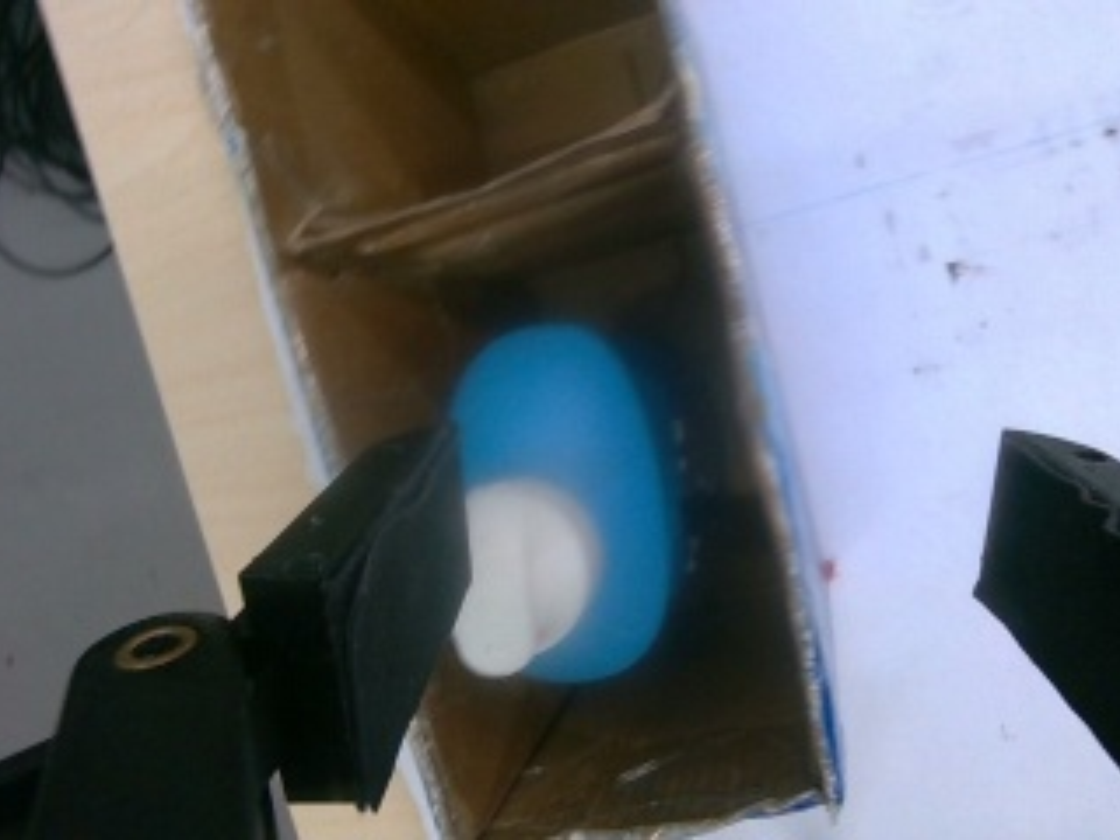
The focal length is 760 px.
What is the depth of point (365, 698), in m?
0.07
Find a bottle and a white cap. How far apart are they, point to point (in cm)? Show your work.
Bottle: at (558, 411), depth ≈ 16.6 cm
White cap: at (530, 533), depth ≈ 13.8 cm
Difference in the image plane ≈ 2.3 cm
Depth difference = 16.6 - 13.8 = 2.8 cm
Total distance = √(difference in the image plane² + depth difference²) = √(2.3² + 2.8²) = 3.6 cm
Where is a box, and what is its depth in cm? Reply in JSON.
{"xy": [470, 152], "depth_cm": 30.7}
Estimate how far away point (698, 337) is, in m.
0.32
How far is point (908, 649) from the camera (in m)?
0.32
